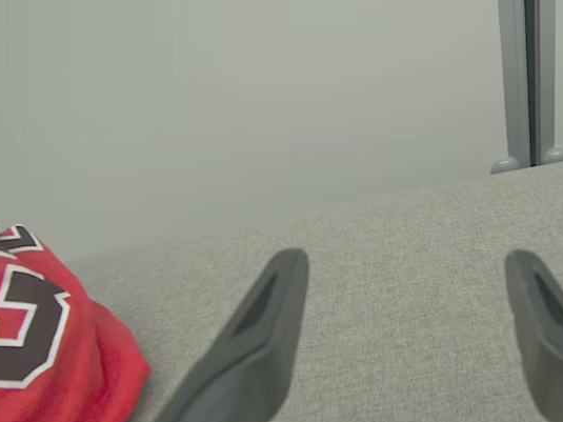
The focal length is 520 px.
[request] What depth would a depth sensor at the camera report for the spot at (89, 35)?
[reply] That's 26.4 in.
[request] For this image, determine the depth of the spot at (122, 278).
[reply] Around 16.0 in.
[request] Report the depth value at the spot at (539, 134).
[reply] The camera is 24.9 in from the spot at (539, 134).
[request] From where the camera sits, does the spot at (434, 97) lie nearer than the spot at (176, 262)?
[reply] no
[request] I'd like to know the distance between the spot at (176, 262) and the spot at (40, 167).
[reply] I get 17.8 in.
